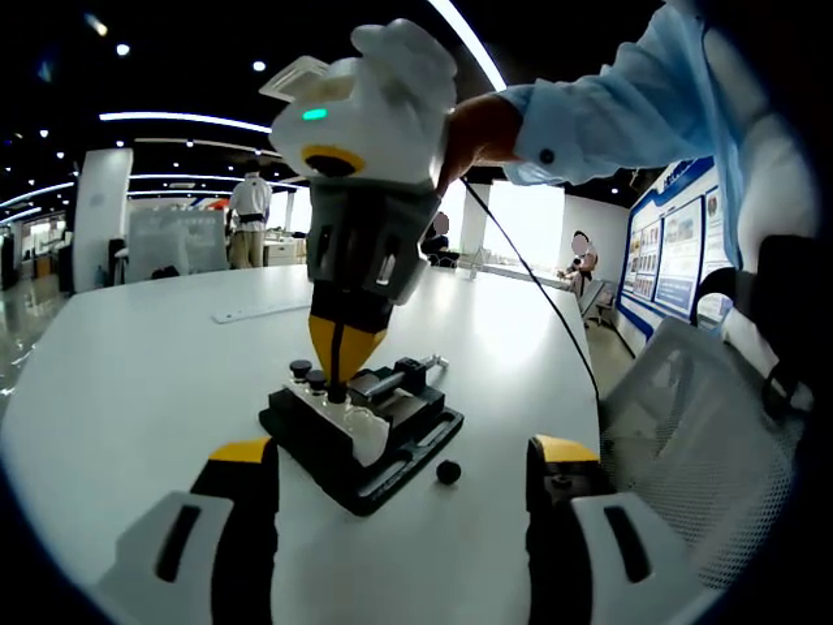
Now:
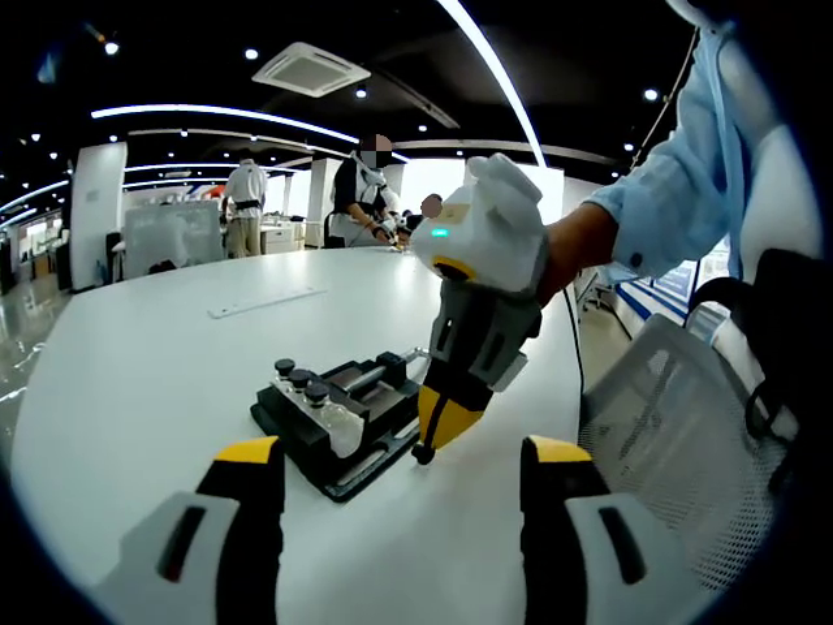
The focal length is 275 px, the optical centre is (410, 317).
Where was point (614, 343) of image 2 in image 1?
[616, 359]
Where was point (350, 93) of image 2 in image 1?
hidden
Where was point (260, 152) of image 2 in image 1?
[265, 167]
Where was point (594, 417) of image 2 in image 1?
[611, 423]
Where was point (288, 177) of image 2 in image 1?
[291, 194]
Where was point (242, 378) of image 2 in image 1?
[249, 383]
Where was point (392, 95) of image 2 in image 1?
hidden
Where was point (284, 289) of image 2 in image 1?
[290, 299]
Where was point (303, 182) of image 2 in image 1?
[306, 199]
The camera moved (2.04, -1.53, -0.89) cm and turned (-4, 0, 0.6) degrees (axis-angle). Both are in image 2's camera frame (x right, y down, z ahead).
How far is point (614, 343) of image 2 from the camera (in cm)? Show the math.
Same point in image 1: (616, 359)
Lens distortion: too large to triangulate
Depth by eye ≈ 244.4 cm
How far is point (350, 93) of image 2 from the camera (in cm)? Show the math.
Same point in image 1: hidden, so can't triangulate
Depth by eye ≈ 290.5 cm
